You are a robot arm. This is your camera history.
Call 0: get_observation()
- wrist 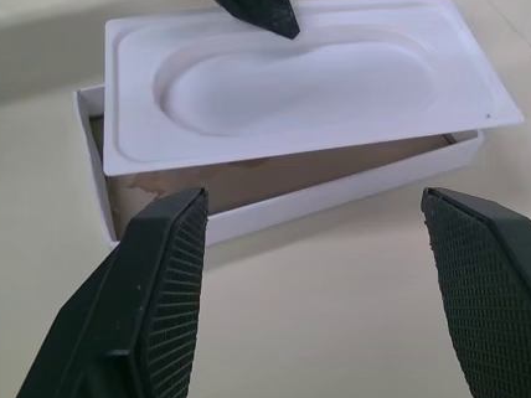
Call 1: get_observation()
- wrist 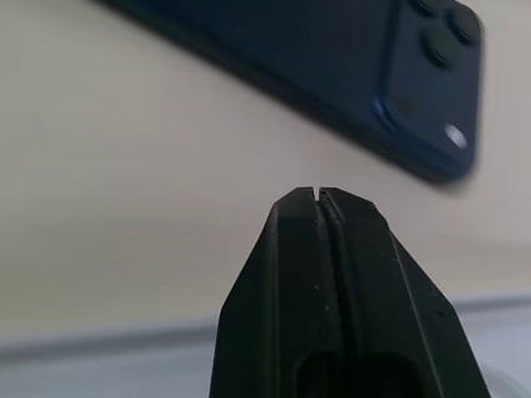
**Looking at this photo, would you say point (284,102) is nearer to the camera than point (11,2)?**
nope

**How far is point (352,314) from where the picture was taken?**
approx. 6.2 cm

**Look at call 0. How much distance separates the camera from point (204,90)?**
approx. 20.8 cm

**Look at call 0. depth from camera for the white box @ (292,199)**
approx. 19.3 cm

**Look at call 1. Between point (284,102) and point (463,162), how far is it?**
approx. 6.1 cm

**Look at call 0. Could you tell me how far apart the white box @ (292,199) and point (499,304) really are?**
approx. 12.6 cm

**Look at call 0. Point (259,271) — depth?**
approx. 19.0 cm

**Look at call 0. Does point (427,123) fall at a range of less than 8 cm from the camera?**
nope

